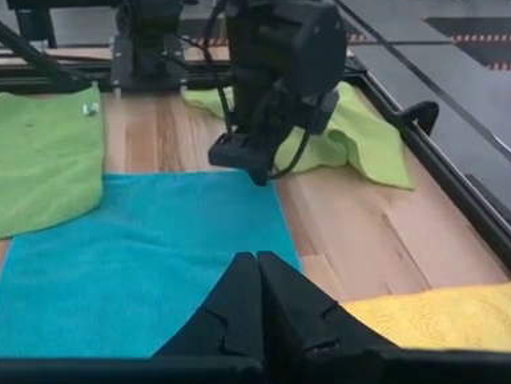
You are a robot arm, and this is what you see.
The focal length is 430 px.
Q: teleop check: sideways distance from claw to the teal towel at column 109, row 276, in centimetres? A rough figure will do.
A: Left 11 cm
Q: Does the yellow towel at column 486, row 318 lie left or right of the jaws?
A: Right
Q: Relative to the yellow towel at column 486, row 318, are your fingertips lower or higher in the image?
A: Higher
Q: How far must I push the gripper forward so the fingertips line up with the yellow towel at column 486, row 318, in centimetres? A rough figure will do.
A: 24 cm
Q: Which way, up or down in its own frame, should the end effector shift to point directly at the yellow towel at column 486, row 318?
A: Down
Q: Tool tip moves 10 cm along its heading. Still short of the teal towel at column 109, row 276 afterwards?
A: Yes
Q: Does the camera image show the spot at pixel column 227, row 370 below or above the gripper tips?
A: Below
